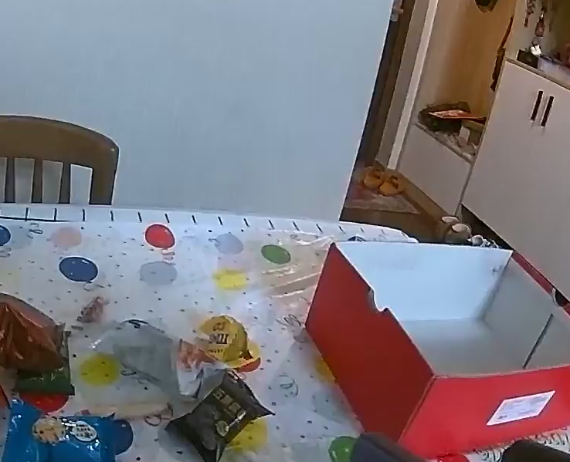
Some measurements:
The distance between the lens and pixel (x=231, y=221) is 2.6 ft.
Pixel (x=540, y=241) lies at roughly 7.7 ft from the camera.
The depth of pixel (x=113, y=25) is 3.9 ft.
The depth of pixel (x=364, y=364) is 1.7 ft.
